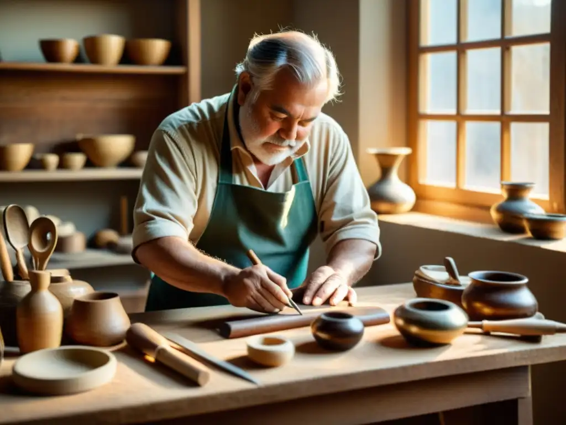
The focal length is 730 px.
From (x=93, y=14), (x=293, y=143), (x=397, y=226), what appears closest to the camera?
(x=293, y=143)

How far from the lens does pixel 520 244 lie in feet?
8.74

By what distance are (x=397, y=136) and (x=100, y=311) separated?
2382mm

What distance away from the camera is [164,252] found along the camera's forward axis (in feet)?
6.96

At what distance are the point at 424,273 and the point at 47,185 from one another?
8.43 ft

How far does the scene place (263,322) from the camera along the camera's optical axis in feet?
6.01

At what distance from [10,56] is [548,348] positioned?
10.5ft

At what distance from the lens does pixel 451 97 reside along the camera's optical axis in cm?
353

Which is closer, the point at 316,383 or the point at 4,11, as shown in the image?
the point at 316,383

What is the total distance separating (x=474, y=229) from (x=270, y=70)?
4.40ft

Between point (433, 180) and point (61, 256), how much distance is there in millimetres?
1950

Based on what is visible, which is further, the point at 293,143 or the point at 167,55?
the point at 167,55

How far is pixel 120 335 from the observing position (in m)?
1.74

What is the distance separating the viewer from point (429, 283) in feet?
6.93

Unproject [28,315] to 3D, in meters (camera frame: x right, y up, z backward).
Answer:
(-0.57, -0.23, -1.63)

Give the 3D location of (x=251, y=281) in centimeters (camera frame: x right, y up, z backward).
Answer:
(-8, -18, -189)

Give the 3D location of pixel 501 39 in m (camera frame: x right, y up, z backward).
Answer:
(0.94, 0.75, -3.14)

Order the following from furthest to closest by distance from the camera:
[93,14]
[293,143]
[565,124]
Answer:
[93,14], [565,124], [293,143]

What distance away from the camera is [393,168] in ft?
11.4

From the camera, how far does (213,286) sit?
6.62 feet

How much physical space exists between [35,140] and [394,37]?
201 centimetres

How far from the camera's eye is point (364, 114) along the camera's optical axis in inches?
144

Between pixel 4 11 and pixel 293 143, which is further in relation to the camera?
pixel 4 11
